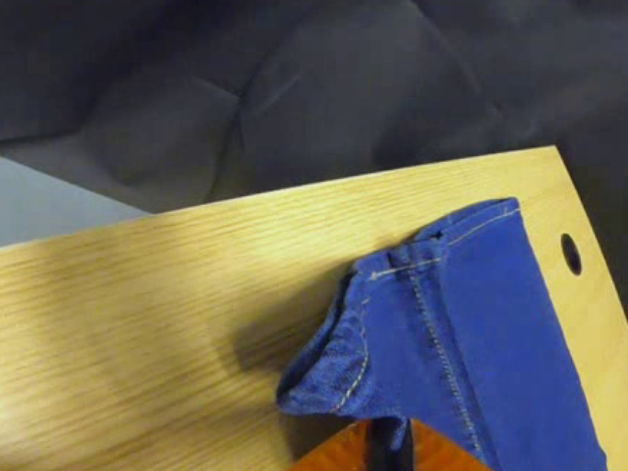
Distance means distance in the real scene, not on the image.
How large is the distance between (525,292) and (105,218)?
0.871m

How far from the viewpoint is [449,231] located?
31.7 centimetres

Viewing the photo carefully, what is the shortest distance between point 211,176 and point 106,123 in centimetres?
26.2

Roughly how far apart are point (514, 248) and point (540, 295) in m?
0.063

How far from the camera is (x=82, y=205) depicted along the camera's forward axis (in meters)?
0.912

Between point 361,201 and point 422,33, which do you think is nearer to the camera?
point 361,201

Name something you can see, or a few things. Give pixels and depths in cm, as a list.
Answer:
- jeans (465, 337): 28.4 cm

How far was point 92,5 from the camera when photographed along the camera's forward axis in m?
0.479

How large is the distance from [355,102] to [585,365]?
0.557 meters

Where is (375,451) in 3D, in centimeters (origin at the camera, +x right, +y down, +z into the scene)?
(1.4, 6.7, 11.1)

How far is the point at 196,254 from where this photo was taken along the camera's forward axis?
0.190 meters

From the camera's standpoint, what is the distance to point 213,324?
7.25 inches

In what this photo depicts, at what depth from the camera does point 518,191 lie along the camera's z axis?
17.97 inches

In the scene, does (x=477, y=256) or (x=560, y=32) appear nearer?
(x=477, y=256)

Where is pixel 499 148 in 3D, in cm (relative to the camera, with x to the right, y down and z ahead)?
(30.4, -16.6, 69.7)

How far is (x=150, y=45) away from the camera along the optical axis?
25.45 inches

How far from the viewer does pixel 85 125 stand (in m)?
0.814

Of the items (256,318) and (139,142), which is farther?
(139,142)
